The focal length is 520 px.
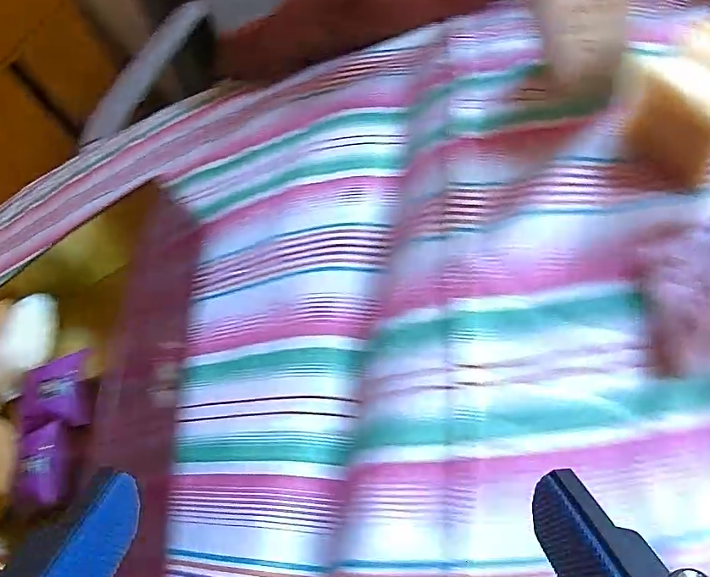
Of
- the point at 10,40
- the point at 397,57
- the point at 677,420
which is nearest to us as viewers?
the point at 677,420

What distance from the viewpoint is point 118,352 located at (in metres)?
0.222

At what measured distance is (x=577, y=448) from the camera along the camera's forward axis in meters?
0.165

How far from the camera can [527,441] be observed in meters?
0.174

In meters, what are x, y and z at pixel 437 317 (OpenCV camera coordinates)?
(0.035, 0.012, 0.220)

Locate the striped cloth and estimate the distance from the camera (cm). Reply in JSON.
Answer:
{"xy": [422, 408], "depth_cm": 19.8}

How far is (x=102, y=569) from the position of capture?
82 mm

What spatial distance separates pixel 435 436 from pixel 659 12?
33.0cm

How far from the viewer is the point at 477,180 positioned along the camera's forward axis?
10.12 inches

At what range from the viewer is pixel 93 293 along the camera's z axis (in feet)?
1.242

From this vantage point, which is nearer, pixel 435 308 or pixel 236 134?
pixel 435 308

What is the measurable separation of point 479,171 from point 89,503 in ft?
0.764

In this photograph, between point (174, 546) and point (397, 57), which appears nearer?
point (174, 546)

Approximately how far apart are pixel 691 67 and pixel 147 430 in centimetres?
30.4

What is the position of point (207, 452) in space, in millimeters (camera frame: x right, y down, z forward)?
(-71, 78, 235)

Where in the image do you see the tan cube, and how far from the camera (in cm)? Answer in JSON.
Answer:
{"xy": [680, 116], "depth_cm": 18.9}

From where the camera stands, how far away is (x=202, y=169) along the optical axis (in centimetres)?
39.9

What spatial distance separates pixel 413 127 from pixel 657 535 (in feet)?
0.878

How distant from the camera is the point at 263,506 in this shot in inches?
8.12
